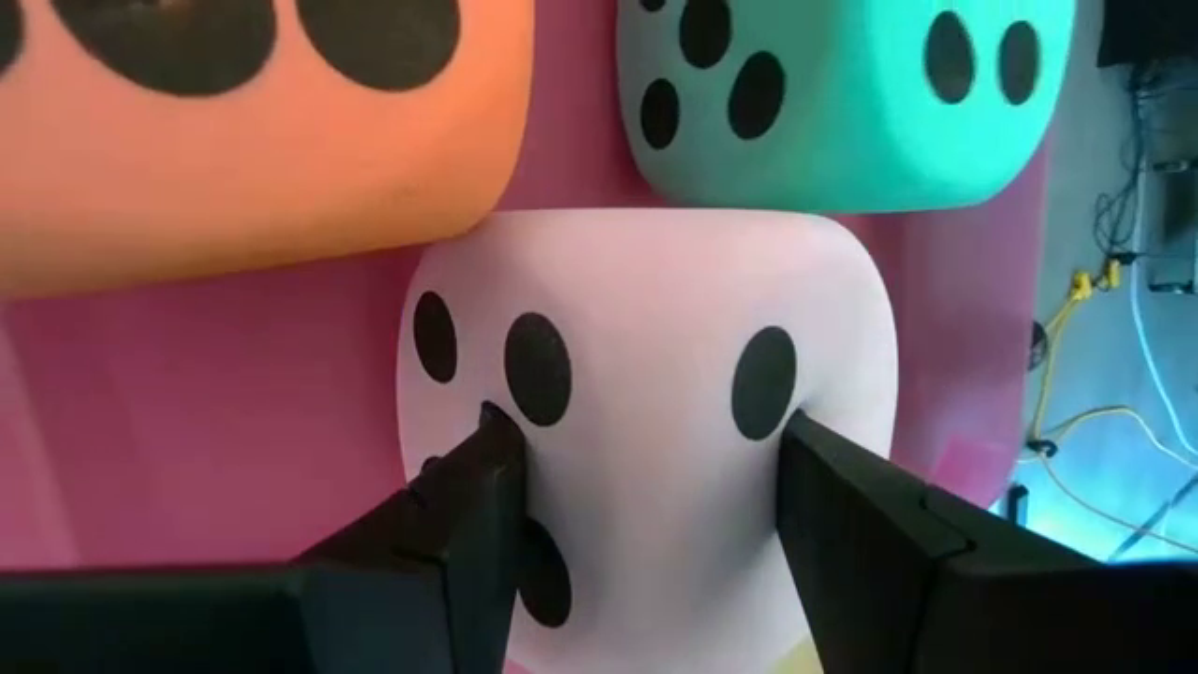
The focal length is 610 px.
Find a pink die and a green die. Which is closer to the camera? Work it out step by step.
Pink die: pixel (646, 328), depth ≈ 8.3 cm
Green die: pixel (850, 105), depth ≈ 11.1 cm
Comparison: 8.3 < 11.1
Answer: pink die
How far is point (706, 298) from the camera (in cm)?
8.5
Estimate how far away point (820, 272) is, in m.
0.097
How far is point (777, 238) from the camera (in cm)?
9.5
